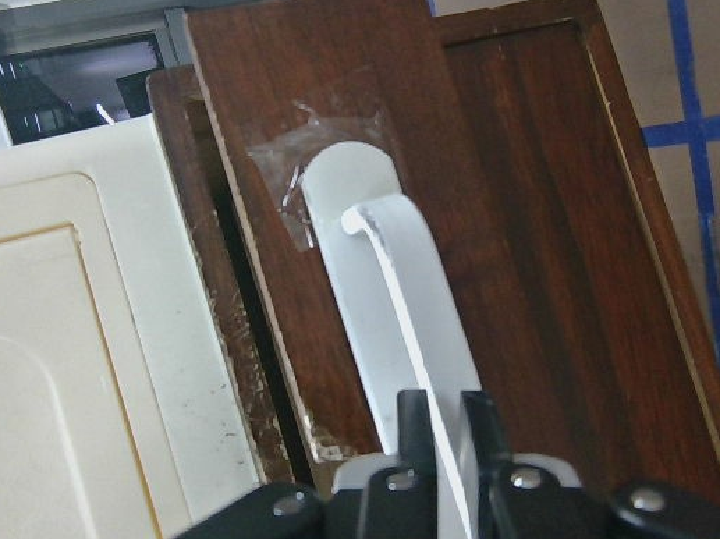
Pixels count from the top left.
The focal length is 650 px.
Question: Need the closer of pixel column 659, row 298 and pixel column 3, row 372 to the camera.
(A) pixel column 659, row 298
(B) pixel column 3, row 372
Answer: B

Question: Depth to pixel column 20, row 256, please.
(A) 245 mm
(B) 122 mm
(C) 492 mm
Answer: A

Question: Can you measure pixel column 659, row 298 to pixel column 581, row 451?
(A) 36 mm
(B) 373 mm
(C) 170 mm
(D) 78 mm
Answer: D

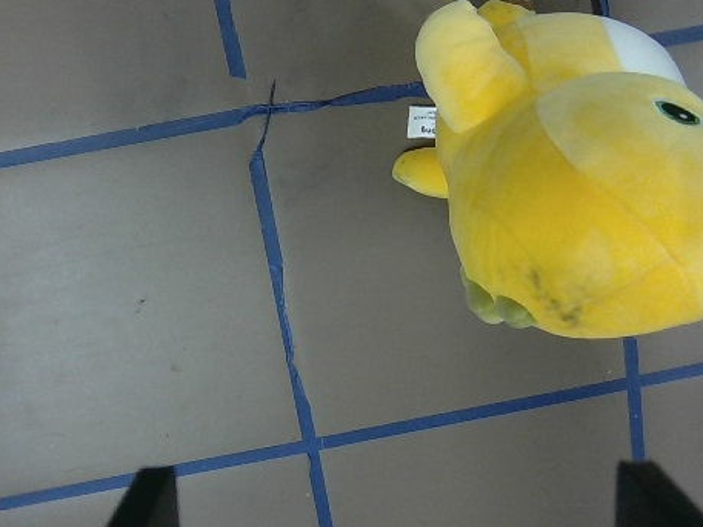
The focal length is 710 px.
Question: Need the closer of pixel column 231, row 265 and pixel column 579, row 116 to the camera.
(A) pixel column 579, row 116
(B) pixel column 231, row 265
Answer: A

Question: Depth to pixel column 329, row 517, please.
(A) 1830 mm
(B) 532 mm
(C) 987 mm
Answer: B

Question: Can you measure pixel column 336, row 20 to pixel column 579, row 116?
(A) 217 mm
(B) 88 mm
(C) 138 mm
(D) 56 mm
Answer: A

